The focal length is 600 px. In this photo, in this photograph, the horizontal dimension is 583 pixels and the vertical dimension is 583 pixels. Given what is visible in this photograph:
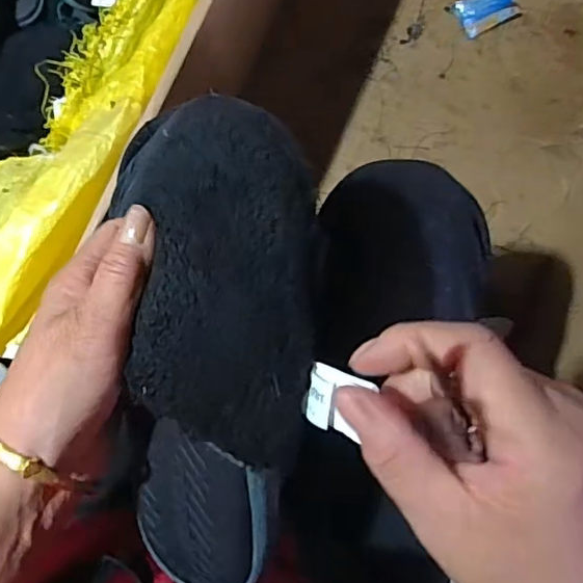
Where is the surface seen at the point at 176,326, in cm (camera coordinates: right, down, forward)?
(-4.6, 1.4, 23.6)

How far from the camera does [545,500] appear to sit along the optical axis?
7.41 inches

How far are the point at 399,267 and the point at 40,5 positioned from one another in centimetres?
54.7

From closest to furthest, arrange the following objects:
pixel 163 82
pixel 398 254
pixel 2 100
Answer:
pixel 398 254
pixel 163 82
pixel 2 100

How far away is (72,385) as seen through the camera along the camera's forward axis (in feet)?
0.75

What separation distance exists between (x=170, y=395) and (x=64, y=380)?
42 mm

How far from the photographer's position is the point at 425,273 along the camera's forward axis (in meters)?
0.35

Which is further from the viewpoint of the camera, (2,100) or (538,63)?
(538,63)

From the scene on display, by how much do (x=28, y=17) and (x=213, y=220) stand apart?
566 mm

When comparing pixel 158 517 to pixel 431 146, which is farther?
pixel 431 146

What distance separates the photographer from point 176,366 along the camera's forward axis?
235 millimetres

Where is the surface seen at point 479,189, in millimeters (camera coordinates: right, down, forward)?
(252, -140, 825)

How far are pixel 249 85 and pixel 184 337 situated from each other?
60.1 centimetres

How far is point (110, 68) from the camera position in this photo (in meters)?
0.60

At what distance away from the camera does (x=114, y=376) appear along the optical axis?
0.788 feet

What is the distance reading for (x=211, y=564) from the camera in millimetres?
273

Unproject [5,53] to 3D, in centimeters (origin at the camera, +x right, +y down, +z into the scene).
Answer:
(-32.3, -26.9, 62.5)

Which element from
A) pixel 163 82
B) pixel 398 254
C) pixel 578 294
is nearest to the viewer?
pixel 398 254

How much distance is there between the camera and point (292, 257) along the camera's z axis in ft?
0.73

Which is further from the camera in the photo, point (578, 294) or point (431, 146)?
point (431, 146)

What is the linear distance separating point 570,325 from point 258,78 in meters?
0.47

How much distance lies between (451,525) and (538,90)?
767 millimetres

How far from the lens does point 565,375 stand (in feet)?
2.14
